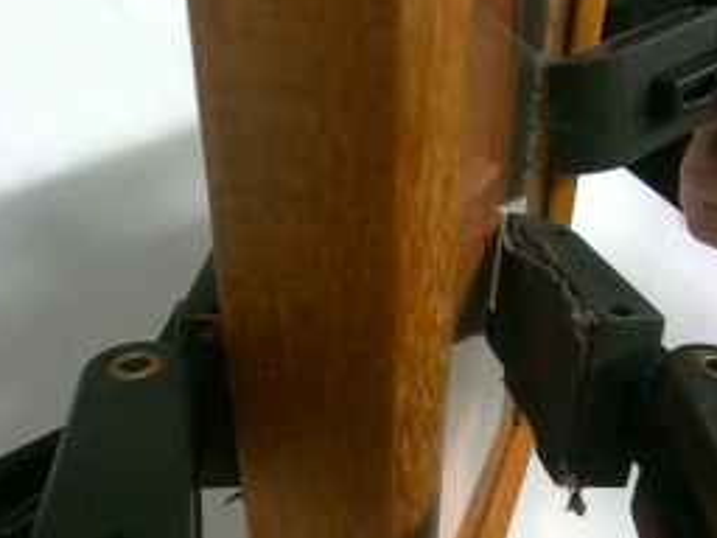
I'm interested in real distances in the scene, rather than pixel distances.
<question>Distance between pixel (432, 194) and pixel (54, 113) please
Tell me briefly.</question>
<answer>~0.20 meters</answer>
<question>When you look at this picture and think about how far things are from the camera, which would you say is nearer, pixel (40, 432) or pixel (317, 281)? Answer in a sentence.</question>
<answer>The closer one is pixel (317, 281).</answer>
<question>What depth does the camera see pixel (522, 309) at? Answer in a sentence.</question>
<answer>I'd estimate 0.09 meters.</answer>
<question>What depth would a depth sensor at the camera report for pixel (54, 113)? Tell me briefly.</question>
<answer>0.21 meters from the camera.</answer>
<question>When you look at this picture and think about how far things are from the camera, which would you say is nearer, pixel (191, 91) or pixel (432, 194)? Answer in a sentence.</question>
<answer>That would be pixel (432, 194).</answer>
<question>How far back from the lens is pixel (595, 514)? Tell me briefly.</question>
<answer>0.22 meters, roughly.</answer>
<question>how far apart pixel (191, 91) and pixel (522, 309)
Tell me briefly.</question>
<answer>approx 0.22 meters</answer>
